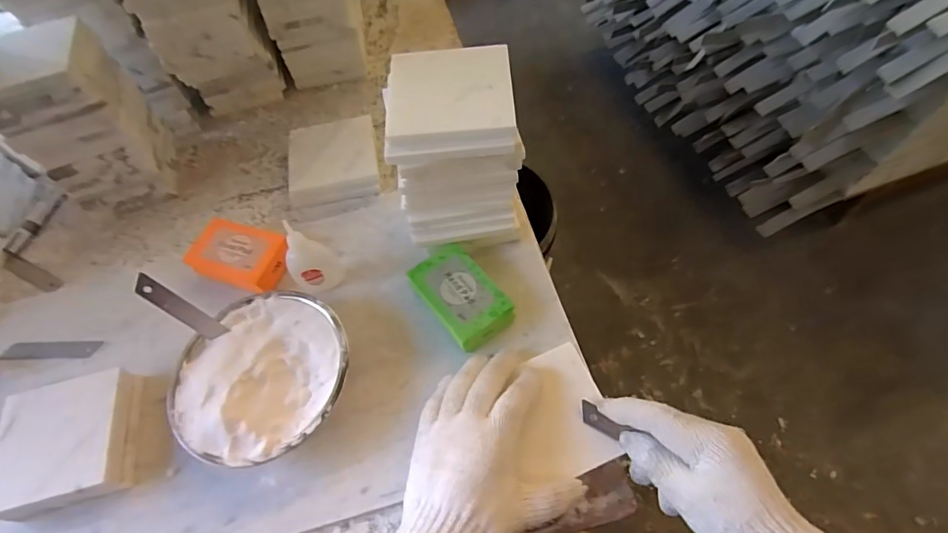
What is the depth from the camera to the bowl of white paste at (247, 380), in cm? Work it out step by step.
Edge pixels: (172, 385), (343, 384)
Physical span across the line of sight ~ 15.1 cm
Apparent span = sqrt((343 - 172)**2 + (385 - 384)**2) = 171 px
Focal length ~ 480 px
Depth = focal length * physical span / apparent span = 480 * 15.1 / 171 = 42.4 cm
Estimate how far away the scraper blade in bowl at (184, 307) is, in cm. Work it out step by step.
Edge pixels: (136, 280), (222, 335)
Physical span across the line of sight ~ 8.8 cm
Apparent span = sqrt((222 - 136)**2 + (335 - 280)**2) = 102 px
Depth = focal length * physical span / apparent span = 480 * 8.8 / 102 = 41.4 cm
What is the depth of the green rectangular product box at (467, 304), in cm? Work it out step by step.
Edge pixels: (431, 253), (497, 334)
Physical span across the line of sight ~ 10.0 cm
Apparent span = sqrt((497 - 431)**2 + (334 - 253)**2) = 104 px
Depth = focal length * physical span / apparent span = 480 * 10.0 / 104 = 46.2 cm
